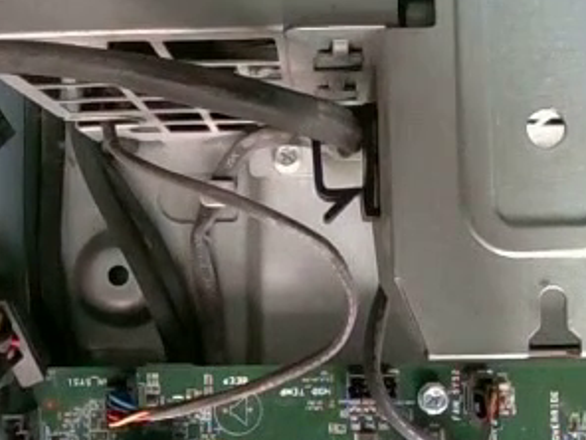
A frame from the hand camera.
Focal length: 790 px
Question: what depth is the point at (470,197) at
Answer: About 12.1 cm

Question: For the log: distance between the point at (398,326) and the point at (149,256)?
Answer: About 7.1 cm

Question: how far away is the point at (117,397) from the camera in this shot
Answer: About 18.4 cm

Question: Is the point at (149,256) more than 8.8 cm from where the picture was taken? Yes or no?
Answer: Yes

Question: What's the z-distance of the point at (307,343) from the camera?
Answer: About 21.5 cm

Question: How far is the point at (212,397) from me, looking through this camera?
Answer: About 19.8 cm

